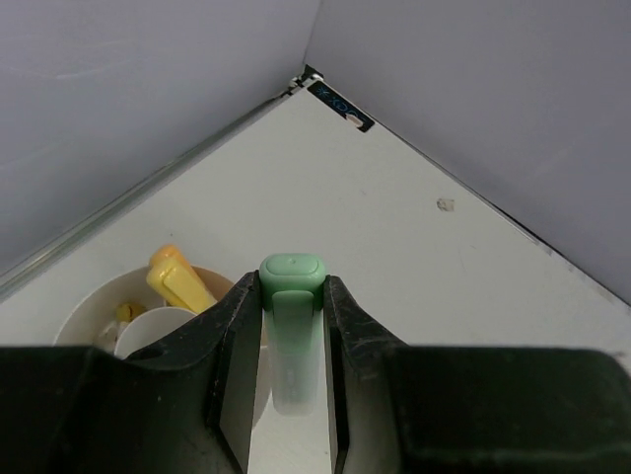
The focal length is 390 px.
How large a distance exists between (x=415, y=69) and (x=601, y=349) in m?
0.44

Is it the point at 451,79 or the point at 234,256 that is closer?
the point at 234,256

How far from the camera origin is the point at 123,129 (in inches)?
15.20

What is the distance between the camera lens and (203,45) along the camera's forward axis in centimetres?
39.9

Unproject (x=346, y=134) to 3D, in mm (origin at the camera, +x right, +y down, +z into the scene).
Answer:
(55, -151, 552)

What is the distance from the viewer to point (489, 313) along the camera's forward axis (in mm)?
472

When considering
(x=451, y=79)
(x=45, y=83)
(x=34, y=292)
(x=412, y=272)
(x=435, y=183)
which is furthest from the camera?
(x=435, y=183)

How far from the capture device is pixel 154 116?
41.0 centimetres

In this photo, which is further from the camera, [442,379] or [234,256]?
[234,256]

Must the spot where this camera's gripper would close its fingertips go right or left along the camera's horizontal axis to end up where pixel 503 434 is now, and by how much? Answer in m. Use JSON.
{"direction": "right", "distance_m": 0.021}

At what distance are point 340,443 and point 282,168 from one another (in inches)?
17.30

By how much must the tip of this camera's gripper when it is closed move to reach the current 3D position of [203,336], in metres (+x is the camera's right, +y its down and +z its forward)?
(-0.018, 0.005, -0.063)

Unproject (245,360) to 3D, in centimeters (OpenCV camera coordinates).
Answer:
(-1.6, 3.1, 10.1)

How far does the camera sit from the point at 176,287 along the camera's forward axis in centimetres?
25.8

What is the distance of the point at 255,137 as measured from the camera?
0.50 m

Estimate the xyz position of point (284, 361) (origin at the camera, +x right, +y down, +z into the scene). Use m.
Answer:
(-0.010, 0.052, 0.167)

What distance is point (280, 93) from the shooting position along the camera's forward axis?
605 mm

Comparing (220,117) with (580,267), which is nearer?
(220,117)

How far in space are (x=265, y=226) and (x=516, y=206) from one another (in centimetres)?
38.5

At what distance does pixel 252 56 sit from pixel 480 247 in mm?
389

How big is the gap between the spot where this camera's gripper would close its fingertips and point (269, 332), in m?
0.02

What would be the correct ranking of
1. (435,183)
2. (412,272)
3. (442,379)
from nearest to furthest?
(442,379)
(412,272)
(435,183)

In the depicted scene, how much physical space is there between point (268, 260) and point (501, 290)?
0.45 metres

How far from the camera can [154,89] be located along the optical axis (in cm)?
38.4

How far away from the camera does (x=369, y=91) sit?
23.13 inches

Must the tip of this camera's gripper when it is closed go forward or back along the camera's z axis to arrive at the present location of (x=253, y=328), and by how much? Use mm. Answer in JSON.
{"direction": "back", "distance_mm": 33}

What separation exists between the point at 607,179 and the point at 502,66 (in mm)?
193
